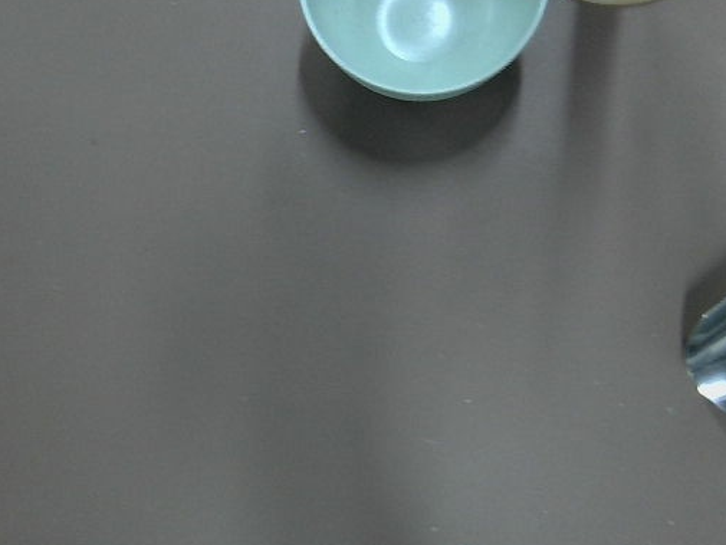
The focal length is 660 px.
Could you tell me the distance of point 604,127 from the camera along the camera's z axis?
399 millimetres

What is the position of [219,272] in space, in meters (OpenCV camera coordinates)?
(-0.088, 0.000, 0.407)

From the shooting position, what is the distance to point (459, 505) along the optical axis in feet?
1.266

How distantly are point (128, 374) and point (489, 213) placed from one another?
0.786ft

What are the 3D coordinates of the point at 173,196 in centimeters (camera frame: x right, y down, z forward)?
(-11.8, -4.7, 41.3)

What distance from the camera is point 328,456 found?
1.291ft

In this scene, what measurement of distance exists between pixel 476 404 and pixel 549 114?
18.0 cm

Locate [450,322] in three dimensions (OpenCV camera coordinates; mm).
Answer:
(52, 30, 395)

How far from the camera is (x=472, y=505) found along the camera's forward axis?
38.5 cm

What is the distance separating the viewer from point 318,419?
0.396m

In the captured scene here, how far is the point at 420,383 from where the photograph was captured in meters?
0.393

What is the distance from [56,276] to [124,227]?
5.2 centimetres

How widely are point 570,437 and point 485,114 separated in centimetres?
19.9

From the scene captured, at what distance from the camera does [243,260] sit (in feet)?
1.334

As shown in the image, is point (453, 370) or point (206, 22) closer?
point (453, 370)

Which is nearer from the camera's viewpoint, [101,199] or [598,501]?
[598,501]

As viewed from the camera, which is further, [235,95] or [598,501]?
[235,95]

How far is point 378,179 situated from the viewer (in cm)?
40.5

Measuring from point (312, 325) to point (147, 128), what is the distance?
0.162 metres

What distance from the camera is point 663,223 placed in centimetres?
39.1

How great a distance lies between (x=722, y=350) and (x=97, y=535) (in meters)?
0.378
